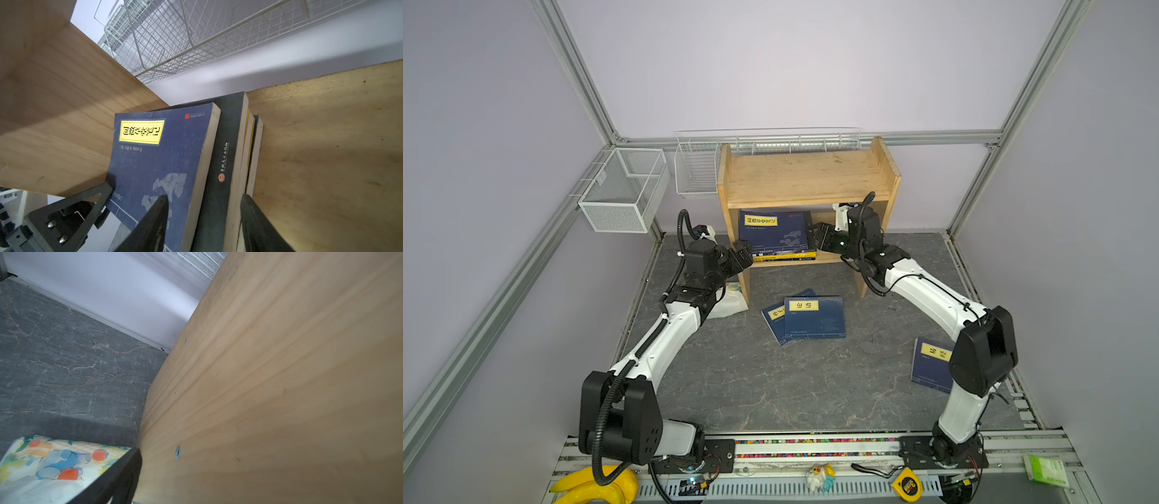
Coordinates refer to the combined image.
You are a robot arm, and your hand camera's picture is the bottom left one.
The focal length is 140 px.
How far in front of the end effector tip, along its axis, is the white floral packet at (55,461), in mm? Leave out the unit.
53
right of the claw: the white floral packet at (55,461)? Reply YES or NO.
NO.
